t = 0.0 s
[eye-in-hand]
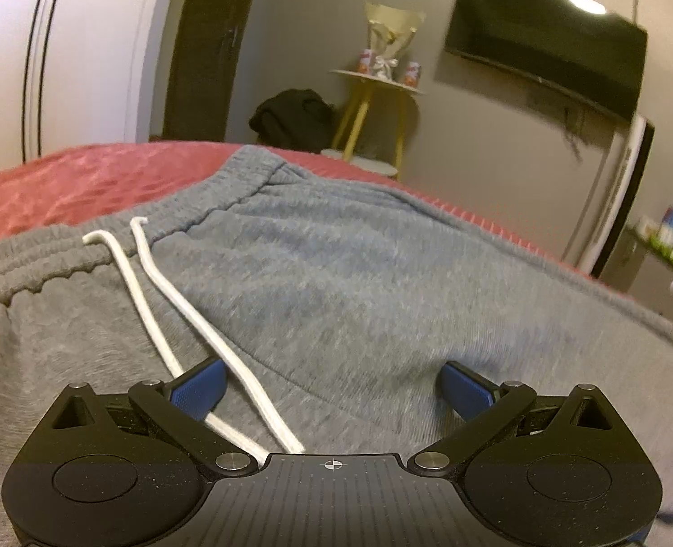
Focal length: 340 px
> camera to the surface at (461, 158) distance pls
1.60 m
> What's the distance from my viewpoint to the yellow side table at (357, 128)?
1.39 m
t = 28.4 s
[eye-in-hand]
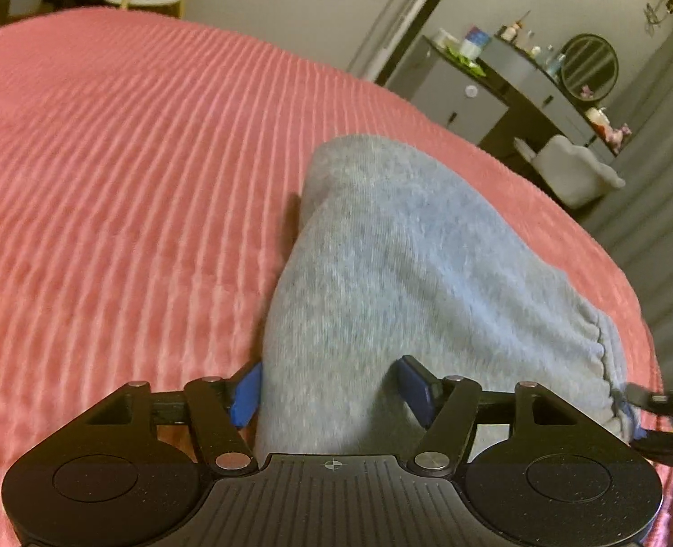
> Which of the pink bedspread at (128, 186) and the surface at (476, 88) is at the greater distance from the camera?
The surface at (476, 88)
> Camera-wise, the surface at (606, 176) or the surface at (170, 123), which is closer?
The surface at (170, 123)
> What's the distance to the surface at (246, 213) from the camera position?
0.22 m
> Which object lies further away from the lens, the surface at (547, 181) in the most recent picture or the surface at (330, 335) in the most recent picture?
The surface at (547, 181) in the most recent picture
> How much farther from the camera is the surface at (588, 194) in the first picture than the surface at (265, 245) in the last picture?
1.10 m
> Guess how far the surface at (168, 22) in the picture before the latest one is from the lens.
1.97 m
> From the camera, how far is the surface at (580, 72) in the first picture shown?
1.05 m
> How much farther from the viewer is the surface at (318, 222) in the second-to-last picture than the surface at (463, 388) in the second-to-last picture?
0.12 m
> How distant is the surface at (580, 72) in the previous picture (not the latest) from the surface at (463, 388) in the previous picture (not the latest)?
1.76 m
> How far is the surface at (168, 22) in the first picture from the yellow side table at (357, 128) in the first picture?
2.19 m
